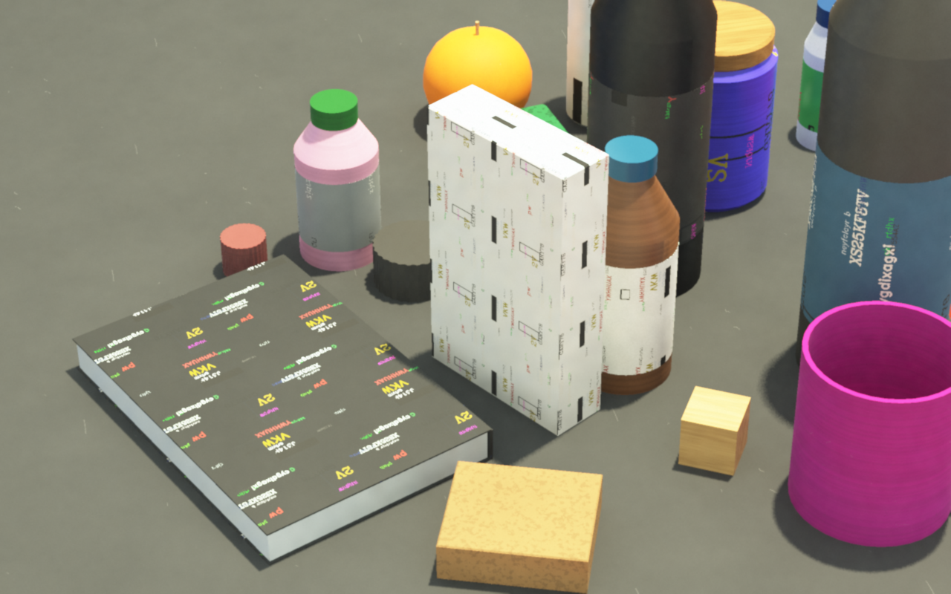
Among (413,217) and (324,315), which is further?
(413,217)

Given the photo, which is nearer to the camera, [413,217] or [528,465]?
[528,465]

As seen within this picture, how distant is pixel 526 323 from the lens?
1.242 m

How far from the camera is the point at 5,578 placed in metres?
1.170

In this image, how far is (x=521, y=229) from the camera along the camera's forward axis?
3.964ft

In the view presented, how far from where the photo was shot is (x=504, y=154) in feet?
3.910

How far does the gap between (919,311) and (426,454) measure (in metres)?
0.285

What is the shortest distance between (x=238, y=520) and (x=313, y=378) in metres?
0.116

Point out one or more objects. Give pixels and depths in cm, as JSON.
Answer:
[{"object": "book", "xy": [281, 405], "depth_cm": 125.5}]

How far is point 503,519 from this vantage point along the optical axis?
3.840 ft

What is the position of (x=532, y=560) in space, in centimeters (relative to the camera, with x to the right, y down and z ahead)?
(3.0, 13.9, 114.9)

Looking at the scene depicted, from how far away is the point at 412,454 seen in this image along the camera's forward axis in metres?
1.218

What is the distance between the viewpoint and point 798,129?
1531 millimetres

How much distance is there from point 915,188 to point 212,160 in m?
0.533

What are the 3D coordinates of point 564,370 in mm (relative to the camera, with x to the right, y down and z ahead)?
(51, 42, 1242)

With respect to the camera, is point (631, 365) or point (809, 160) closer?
point (631, 365)

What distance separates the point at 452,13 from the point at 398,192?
26.1cm

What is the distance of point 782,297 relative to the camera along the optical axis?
137.9 cm
